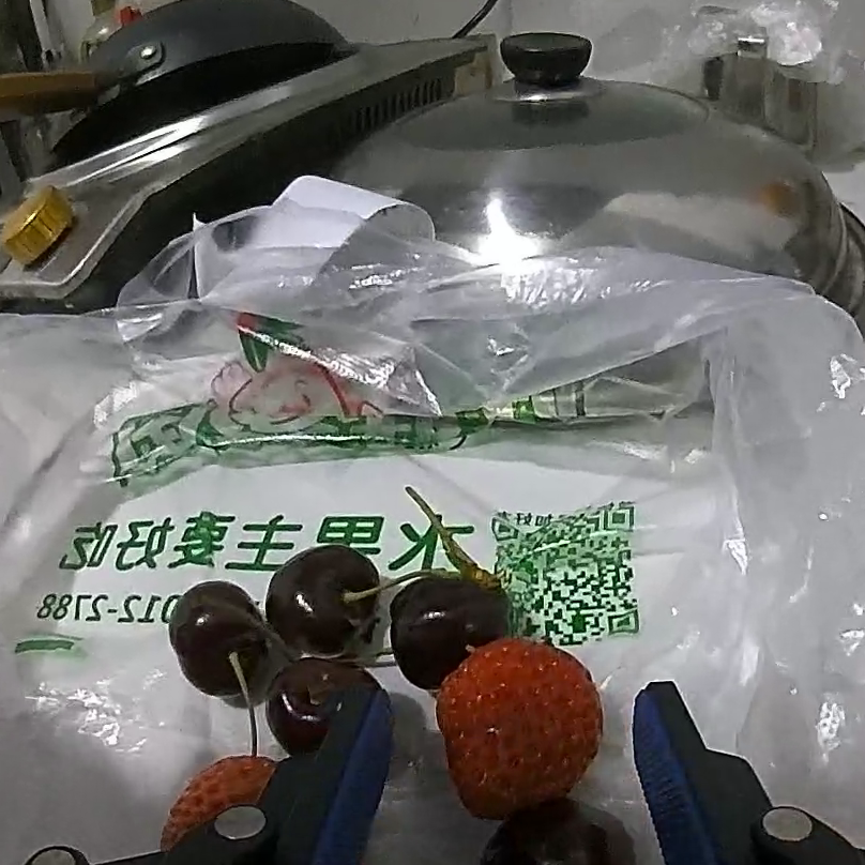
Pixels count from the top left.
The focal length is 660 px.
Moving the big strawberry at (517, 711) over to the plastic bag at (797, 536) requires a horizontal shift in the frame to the right.
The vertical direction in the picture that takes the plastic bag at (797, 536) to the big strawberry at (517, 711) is down.
